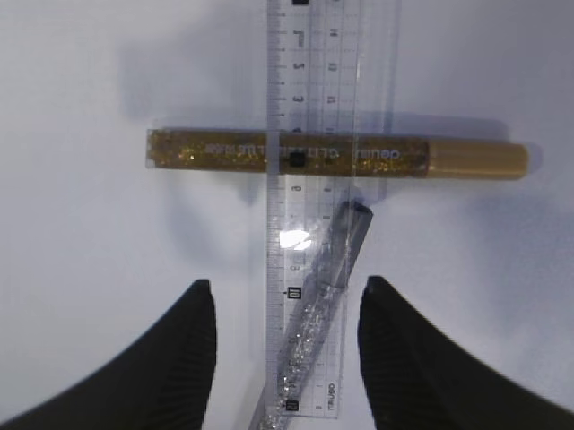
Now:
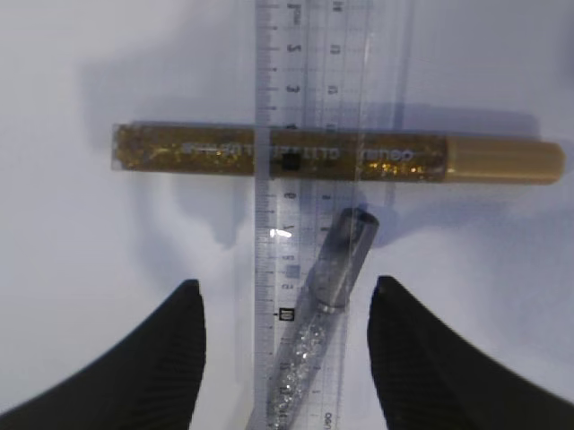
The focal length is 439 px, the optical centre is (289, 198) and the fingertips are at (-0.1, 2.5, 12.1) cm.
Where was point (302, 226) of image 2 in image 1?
[307, 215]
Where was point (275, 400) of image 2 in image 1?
[285, 372]
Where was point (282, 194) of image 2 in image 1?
[289, 187]
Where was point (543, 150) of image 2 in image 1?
[511, 151]
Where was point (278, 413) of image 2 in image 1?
[287, 384]
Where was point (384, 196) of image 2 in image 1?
[377, 189]
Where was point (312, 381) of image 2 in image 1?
[317, 354]
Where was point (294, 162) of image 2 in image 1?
[300, 160]
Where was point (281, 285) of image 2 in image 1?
[289, 266]
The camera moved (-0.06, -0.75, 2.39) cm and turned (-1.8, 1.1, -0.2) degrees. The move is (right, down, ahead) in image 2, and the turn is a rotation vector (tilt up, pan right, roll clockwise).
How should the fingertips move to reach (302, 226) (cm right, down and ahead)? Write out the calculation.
Match in image 1: (307, 215)
Lens distortion: small
Without the rotation = (307, 215) rotated by (1.8, -1.1, 0.2) degrees = (299, 201)
Shift in y = 201 − 226 = -25 px
Pixels from centre = 201 − 198 = 3 px
Depth = (focal length × move down − pixels from centre × move ahead) ÷ shift = (439 × (-0.75) − 3 × 2.39) ÷ (-25) = (-329.25 − 7.17) ÷ (-25) = -336.42 ÷ (-25) = 13.5 cm
Right of the camera = (x − centre x) × depth ÷ focal length = (302 − 289) × 13.5 ÷ 439 = 0.4 cm
Down from the camera = (y − centre y) × depth ÷ focal length = (226 − 198) × 13.5 ÷ 439 = 0.9 cm
From the fingertips = (right, down, depth) − fingertips = (0.4, 0.9, 13.5) − (-0.1, 2.5, 12.1) = (0.5, -1.6, 1.4) cm
Would closing now pinch that exact spot? no
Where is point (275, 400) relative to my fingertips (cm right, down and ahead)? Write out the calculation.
Match in image 1: (285, 372)
Lens distortion: small
Without the rotation = (285, 372) rotated by (1.8, -1.1, 0.2) degrees = (276, 356)
Shift in y = 356 − 400 = -44 px
Pixels from centre = 356 − 198 = 158 px
Depth = (focal length × move down − pixels from centre × move ahead) ÷ shift = (439 × (-0.75) − 158 × 2.39) ÷ (-44) = (-329.25 − 377.62) ÷ (-44) = -706.87 ÷ (-44) = 16.1 cm
Right of the camera = (x − centre x) × depth ÷ focal length = (275 − 289) × 16.1 ÷ 439 = -0.5 cm
Down from the camera = (y − centre y) × depth ÷ focal length = (400 − 198) × 16.1 ÷ 439 = 7.4 cm
From the fingertips = (right, down, depth) − fingertips = (-0.5, 7.4, 16.1) − (-0.1, 2.5, 12.1) = (-0.4, 4.9, 4.0) cm
Would closing now pinch that exact spot? no
